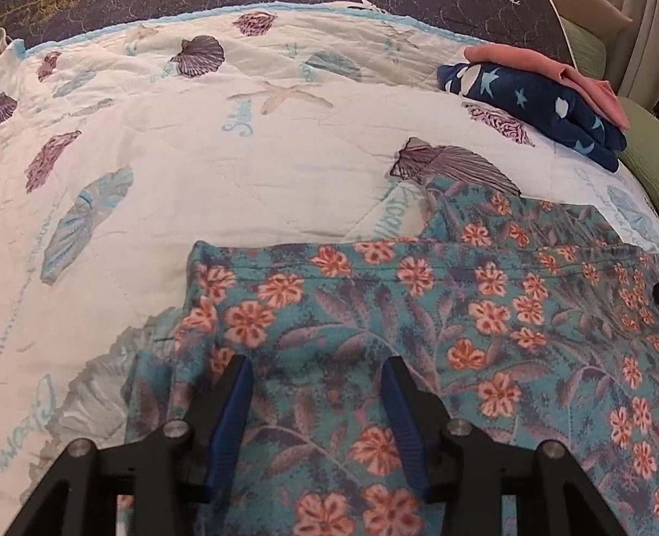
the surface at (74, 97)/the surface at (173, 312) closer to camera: the surface at (173, 312)
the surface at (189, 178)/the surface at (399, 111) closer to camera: the surface at (189, 178)
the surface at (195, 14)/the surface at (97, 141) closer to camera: the surface at (97, 141)
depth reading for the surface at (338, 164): 0.22 m
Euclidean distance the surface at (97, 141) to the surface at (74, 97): 0.33 m
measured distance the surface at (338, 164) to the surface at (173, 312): 0.15 m
